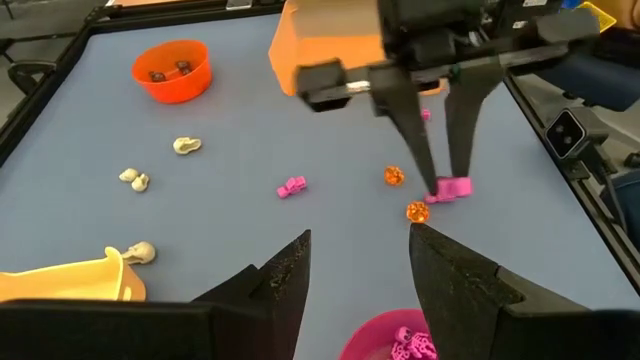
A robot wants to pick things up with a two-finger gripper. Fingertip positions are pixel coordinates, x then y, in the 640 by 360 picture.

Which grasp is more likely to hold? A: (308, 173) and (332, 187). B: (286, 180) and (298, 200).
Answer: B

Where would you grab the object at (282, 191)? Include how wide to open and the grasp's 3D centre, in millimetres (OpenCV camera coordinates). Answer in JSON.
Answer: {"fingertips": [[285, 173], [301, 208]], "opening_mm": 55, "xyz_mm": [-35, 8, 378]}

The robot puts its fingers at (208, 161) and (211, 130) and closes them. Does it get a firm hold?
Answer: No

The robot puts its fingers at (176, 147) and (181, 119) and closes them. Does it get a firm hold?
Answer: No

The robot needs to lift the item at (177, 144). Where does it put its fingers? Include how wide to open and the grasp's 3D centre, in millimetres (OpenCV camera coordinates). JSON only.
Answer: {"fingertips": [[188, 164], [191, 134]], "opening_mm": 57, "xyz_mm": [-178, -46, 431]}

